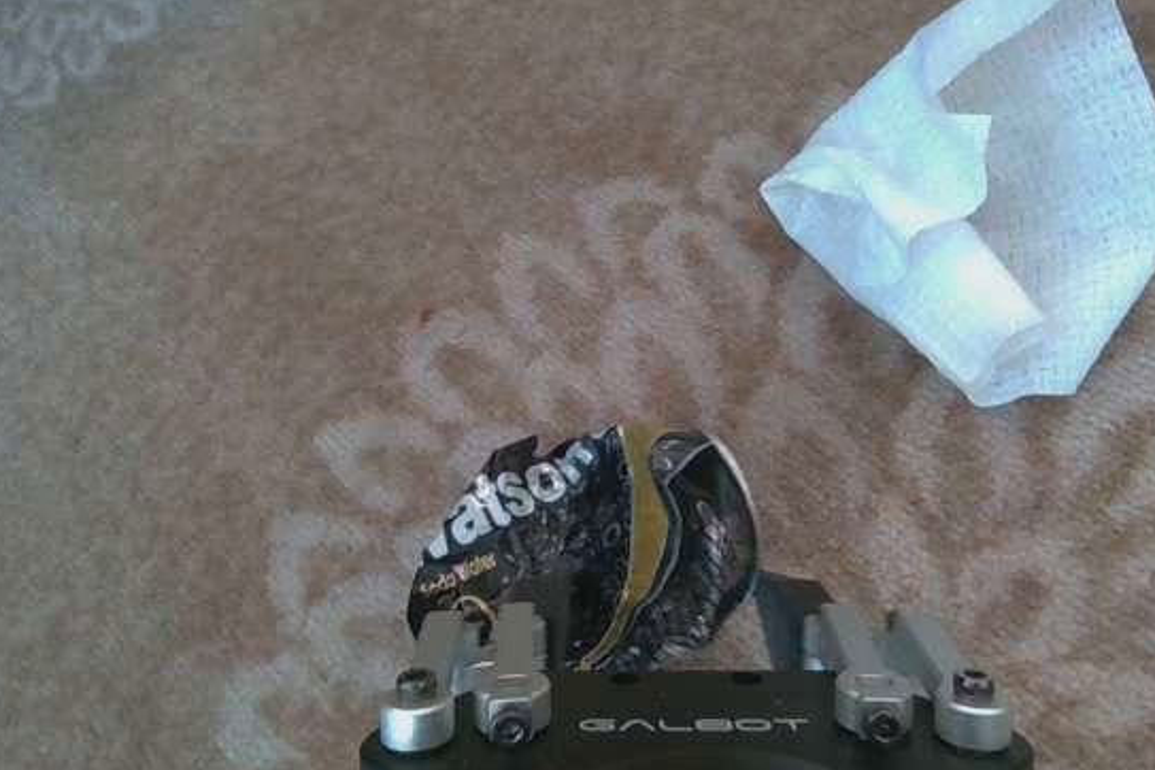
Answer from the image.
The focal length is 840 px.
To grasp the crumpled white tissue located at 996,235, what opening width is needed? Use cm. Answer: Roughly 10.3 centimetres
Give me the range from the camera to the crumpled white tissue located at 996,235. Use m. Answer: Roughly 0.255 metres
